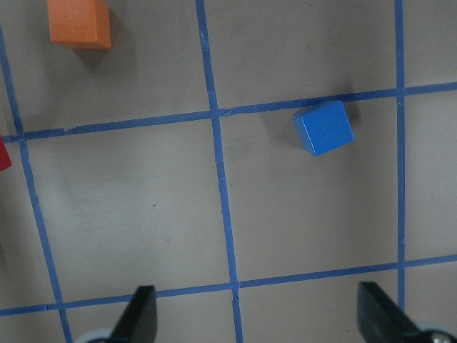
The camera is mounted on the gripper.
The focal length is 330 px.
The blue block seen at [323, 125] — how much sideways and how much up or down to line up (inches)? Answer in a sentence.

Aligning the claw with the blue block seen at [323, 125] in the tool frame takes 3.7 inches right and 3.4 inches up.

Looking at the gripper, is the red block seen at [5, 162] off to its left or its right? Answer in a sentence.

Relative to the end effector, the red block seen at [5, 162] falls on the left.

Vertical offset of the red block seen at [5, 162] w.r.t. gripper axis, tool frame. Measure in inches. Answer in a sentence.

From the hand camera's perspective, the red block seen at [5, 162] is offset from the gripper centerline by 1.7 inches up.

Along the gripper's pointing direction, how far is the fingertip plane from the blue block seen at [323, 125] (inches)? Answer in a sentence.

In the pointing direction, the distance still to close between the jaws and the blue block seen at [323, 125] is 8.9 inches.

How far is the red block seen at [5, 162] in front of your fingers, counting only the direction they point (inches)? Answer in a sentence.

The along-axis distance from the fingertips to the red block seen at [5, 162] works out to 8.4 inches.

